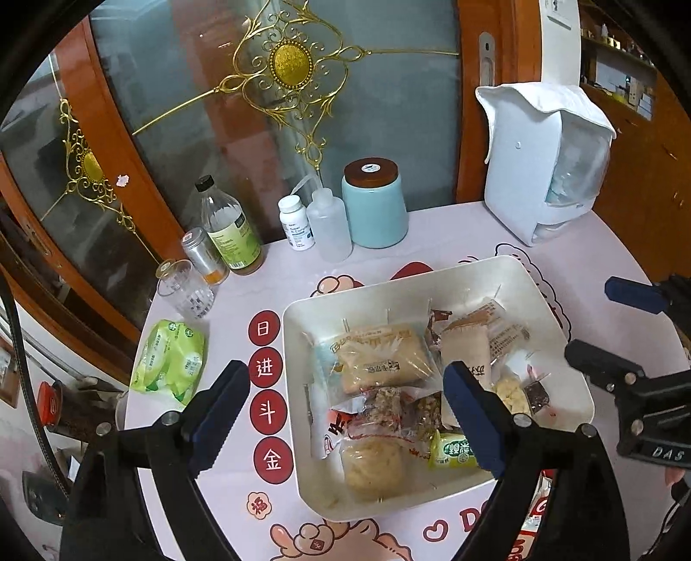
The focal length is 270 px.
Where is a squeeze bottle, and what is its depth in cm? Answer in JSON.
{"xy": [328, 225], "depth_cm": 40.1}
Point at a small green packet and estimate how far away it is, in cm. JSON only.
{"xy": [451, 451], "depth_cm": 22.4}
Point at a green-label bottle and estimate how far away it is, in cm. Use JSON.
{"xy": [229, 225], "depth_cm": 39.2}
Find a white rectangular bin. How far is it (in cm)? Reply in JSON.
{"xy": [389, 289], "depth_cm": 31.4}
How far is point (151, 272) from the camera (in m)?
0.57
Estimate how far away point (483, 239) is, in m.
0.44
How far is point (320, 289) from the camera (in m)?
0.43
